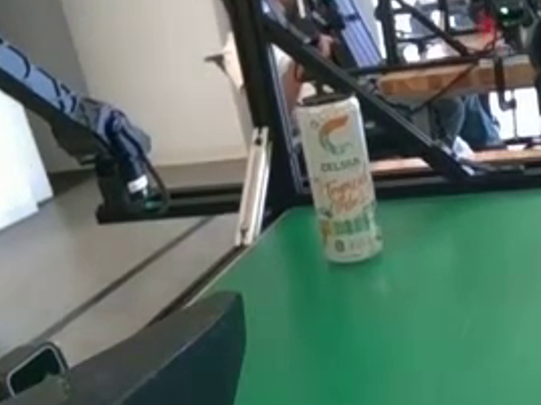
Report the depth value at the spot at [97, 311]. 2.78 m
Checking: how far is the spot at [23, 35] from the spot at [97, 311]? 2.40 m
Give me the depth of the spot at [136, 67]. 4.53 m
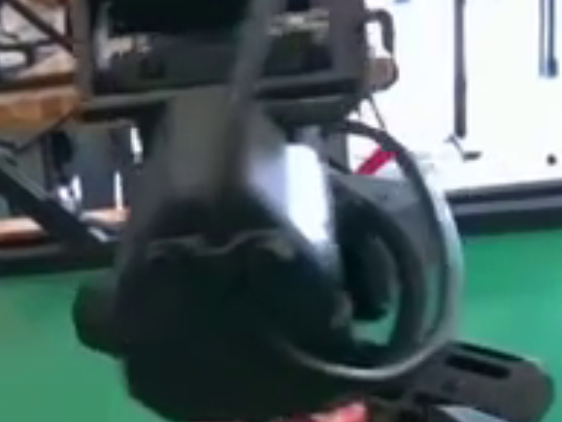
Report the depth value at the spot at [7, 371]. 0.59 m
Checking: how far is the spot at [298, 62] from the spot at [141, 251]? 0.07 m
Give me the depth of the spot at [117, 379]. 0.58 m
